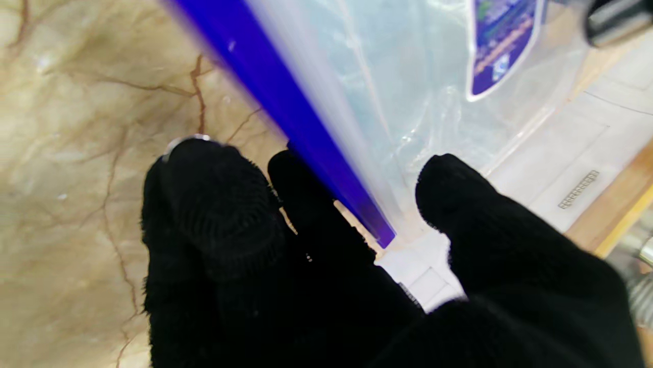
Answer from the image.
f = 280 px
### Check if the spot at (599,270) is closer to camera than the spot at (575,209).
A: No B: Yes
B

### Measure the spot at (232,316) to the spot at (599,270), straight line.
A: 0.13 m B: 0.05 m C: 0.08 m D: 0.23 m
C

### Please estimate how far the spot at (575,209) lies from the spot at (479,220).
A: 0.25 m B: 0.92 m C: 0.38 m D: 0.59 m
C

